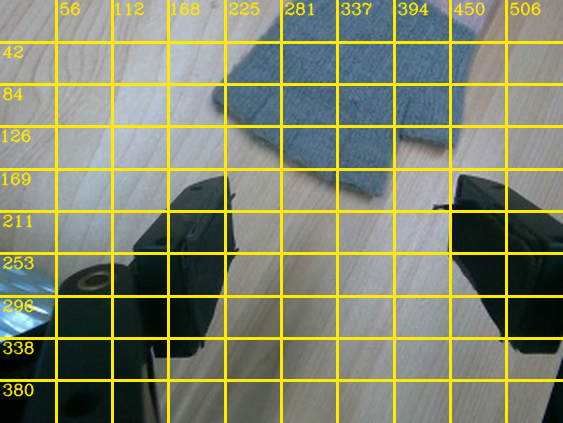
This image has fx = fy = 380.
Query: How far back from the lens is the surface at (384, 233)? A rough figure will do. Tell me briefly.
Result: The camera depth at the surface at (384, 233) is 18 cm.
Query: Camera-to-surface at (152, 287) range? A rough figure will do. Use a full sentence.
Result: Measured from the camera, the surface at (152, 287) is 8 cm away.
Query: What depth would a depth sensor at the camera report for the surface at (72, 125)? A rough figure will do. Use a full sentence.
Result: The distance between the lens and the surface at (72, 125) is 19 cm.
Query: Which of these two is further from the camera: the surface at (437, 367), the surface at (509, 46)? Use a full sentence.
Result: Between the surface at (509, 46) and the surface at (437, 367), the one that lies farther from the camera is the surface at (509, 46).
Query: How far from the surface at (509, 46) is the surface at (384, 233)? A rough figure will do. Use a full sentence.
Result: The surface at (509, 46) lies at a distance from the surface at (384, 233) of about 13 cm.
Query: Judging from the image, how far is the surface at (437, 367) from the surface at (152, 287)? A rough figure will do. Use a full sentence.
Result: The 3D distance between the surface at (437, 367) and the surface at (152, 287) comes to 14 cm.
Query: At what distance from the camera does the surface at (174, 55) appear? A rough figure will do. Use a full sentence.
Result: Measured from the camera, the surface at (174, 55) is 19 cm away.
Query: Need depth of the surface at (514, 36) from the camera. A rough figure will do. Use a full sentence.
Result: In this image, the depth of the surface at (514, 36) is roughly 20 cm.
